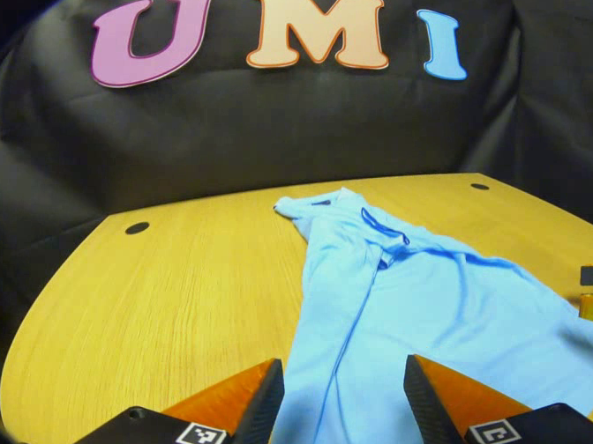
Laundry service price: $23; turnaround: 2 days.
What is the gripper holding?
The gripper doesn't appear to be holding anything; its jaws are open.
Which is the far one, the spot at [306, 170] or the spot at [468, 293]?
the spot at [306, 170]
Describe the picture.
A light blue garment lies on a yellowish wooden table in front of a black backdrop with the colorful letters U, M and I, with two open gripper fingers at the bottom.
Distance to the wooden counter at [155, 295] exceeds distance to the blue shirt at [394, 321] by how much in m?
around 0.075 metres
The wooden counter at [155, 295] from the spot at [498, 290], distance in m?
around 0.411 metres
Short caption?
Light blue garment on a wooden table
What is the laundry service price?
$23
